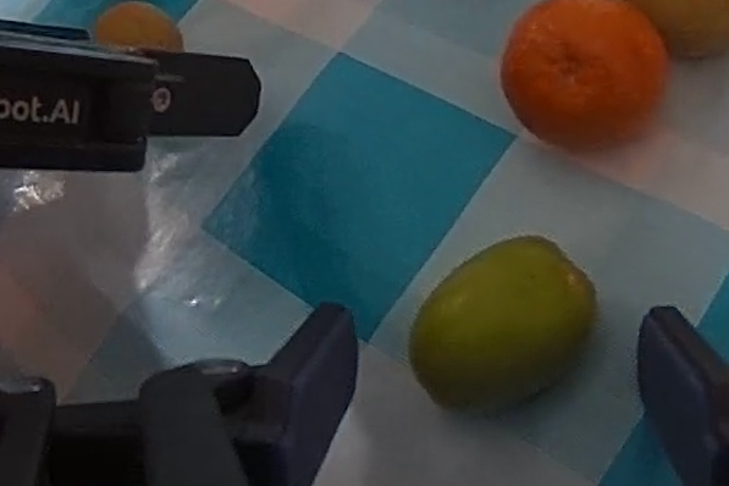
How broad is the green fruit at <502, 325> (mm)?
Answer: My estimate is 35mm.
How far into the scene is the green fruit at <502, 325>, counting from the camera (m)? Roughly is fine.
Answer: About 0.16m.
